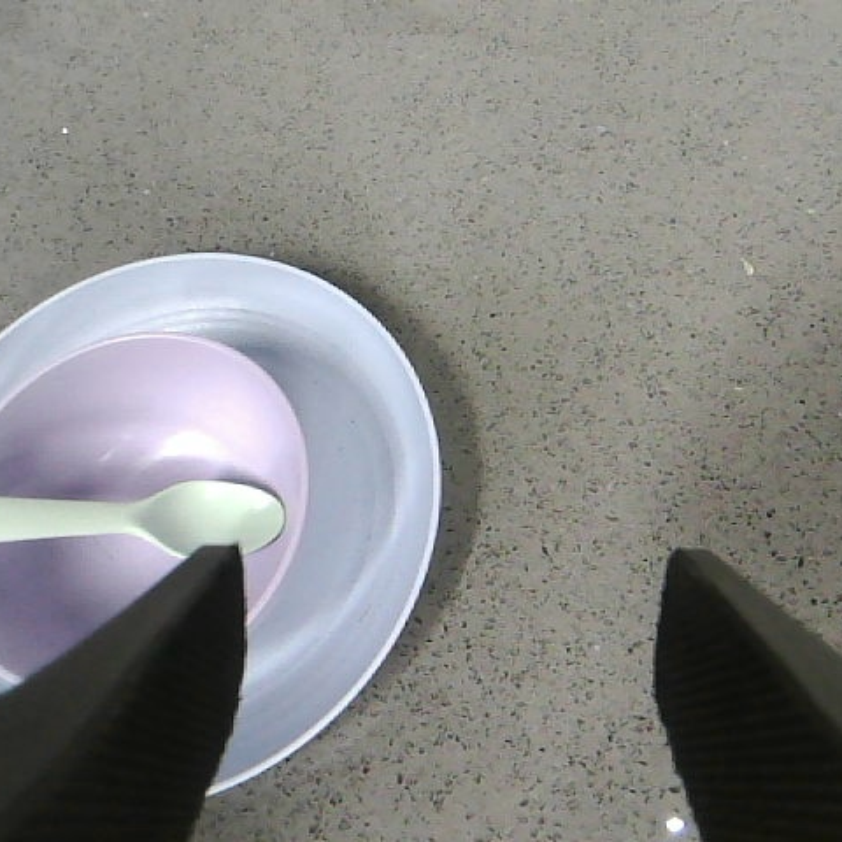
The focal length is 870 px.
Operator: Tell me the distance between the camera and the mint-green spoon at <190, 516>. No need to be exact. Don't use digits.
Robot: thirty-four centimetres
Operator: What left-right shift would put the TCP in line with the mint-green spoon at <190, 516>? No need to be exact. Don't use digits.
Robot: left: ten centimetres
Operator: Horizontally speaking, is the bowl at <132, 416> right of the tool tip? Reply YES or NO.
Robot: NO
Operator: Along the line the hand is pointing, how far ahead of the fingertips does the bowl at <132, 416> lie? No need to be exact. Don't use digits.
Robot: twenty-three centimetres
